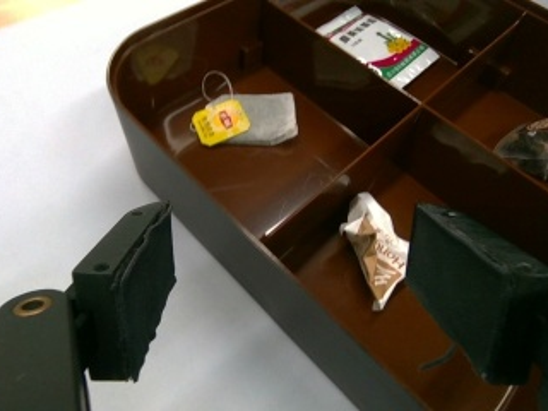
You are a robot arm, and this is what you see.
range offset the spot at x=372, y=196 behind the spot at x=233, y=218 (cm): 8.6
